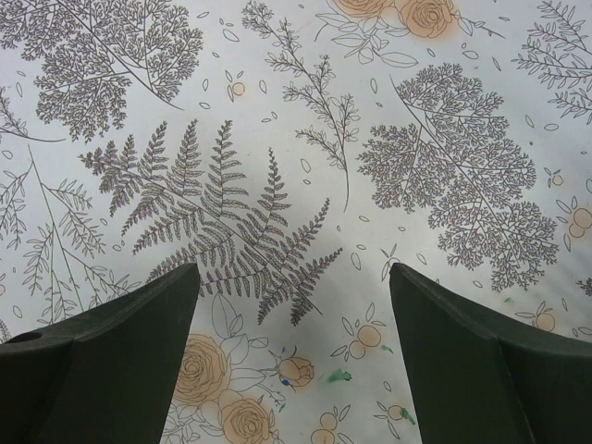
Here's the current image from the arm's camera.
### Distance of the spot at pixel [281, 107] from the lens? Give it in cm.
20.5 centimeters

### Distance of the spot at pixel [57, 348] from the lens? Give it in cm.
6.5 centimeters

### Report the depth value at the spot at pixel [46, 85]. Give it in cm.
21.2 centimeters

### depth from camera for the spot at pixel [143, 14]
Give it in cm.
21.2 centimeters

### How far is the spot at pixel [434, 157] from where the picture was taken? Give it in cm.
20.0 centimeters

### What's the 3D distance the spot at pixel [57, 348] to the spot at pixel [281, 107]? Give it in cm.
17.0 centimeters

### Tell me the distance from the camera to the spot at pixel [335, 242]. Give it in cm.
20.0 centimeters

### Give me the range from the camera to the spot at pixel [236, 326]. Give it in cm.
20.0 centimeters

